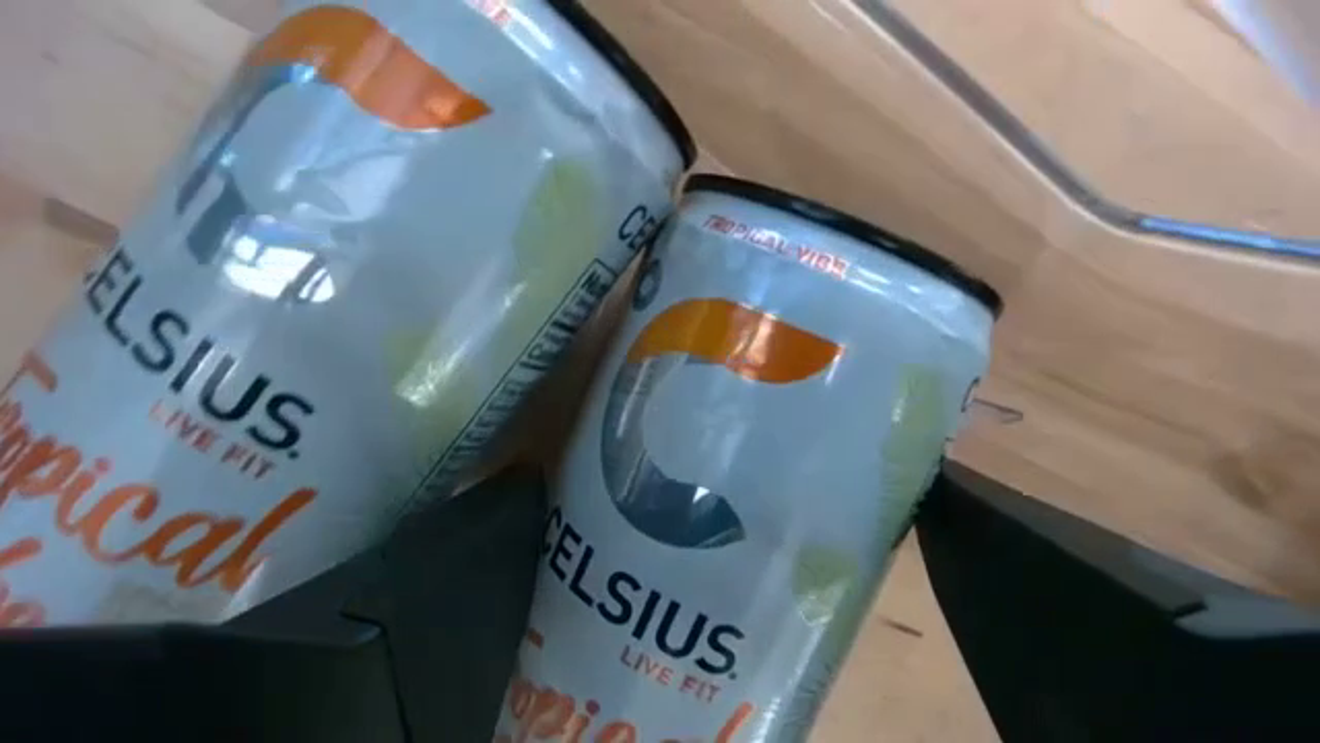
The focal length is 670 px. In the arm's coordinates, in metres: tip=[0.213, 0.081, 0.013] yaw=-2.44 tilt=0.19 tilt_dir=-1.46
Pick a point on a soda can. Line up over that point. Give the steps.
Soda can: pixel (405, 209)
Where the gripper would land: (739, 487)
Offset right in the image ≈ -0.043 m
Offset up in the image ≈ 0.043 m
Image right, in the arm's axes = (cos(yaw), sin(yaw)) = (cos(-2.44), sin(-2.44)) = (-0.764, -0.645)
Image up, in the arm's axes = (-sin(yaw), cos(yaw)) = (0.645, -0.764)
Move = offset right × image right + offset up × image up = -0.043 × (-0.764, -0.645) + 0.043 × (0.645, -0.764) = (0.061, -0.005) m
Goal = tip + move = (0.213, 0.081) + (0.061, -0.005) = (0.274, 0.076) m
Length of the move = √(0.061² + (-0.005)²) = 0.061 m
Lined up already (within 0.02 m)? 0.061 ≥ 0.02, so no
